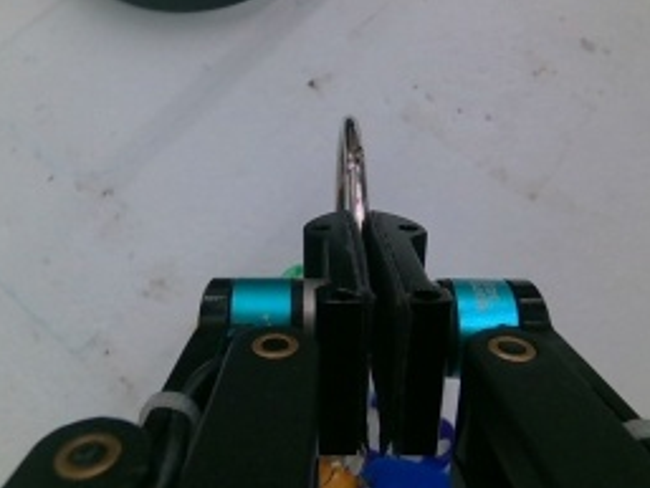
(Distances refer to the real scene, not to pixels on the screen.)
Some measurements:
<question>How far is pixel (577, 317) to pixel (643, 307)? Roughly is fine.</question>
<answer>around 3 cm</answer>
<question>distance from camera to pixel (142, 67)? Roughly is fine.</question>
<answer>around 28 cm</answer>
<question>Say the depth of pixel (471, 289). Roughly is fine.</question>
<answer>around 9 cm</answer>
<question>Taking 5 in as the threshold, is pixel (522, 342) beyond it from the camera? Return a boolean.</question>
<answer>false</answer>
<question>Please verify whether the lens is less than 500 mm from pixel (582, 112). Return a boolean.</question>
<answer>true</answer>
